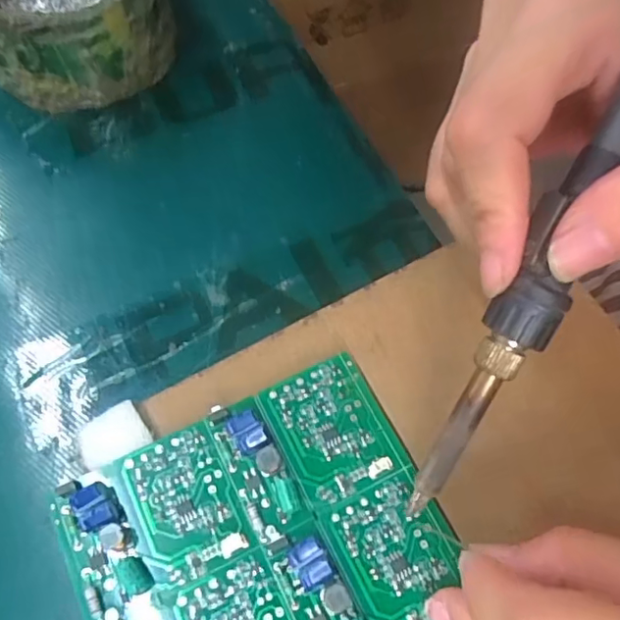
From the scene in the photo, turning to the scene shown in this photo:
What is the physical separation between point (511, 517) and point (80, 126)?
0.24 meters

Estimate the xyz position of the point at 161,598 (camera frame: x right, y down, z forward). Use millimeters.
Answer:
(-44, 86, 164)

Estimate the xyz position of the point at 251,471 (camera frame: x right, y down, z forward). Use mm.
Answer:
(-19, 52, 180)

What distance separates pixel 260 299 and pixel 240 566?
100mm

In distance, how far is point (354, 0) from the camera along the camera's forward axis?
682 mm

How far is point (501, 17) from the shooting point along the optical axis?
0.16 m

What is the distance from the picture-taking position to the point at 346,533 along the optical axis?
0.17 metres

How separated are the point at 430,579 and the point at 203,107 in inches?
8.72

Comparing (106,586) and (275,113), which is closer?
(106,586)

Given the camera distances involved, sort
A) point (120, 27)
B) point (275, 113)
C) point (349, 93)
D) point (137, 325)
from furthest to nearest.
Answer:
point (349, 93) → point (275, 113) → point (120, 27) → point (137, 325)

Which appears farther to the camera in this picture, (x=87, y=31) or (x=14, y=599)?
(x=87, y=31)

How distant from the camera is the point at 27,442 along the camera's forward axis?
0.653ft

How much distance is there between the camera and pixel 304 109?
0.885ft

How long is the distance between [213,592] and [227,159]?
17.9cm

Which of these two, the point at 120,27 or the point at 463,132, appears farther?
the point at 120,27

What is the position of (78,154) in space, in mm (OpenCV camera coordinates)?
(-102, -68, 262)

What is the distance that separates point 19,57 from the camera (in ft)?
0.80

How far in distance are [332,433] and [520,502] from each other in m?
0.07

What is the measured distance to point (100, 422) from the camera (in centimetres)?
19.2

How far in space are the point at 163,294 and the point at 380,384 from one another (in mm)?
92

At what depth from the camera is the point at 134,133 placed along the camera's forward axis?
0.875ft

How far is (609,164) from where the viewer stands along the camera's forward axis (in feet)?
0.47

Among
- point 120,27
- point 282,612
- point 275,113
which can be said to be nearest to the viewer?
point 282,612
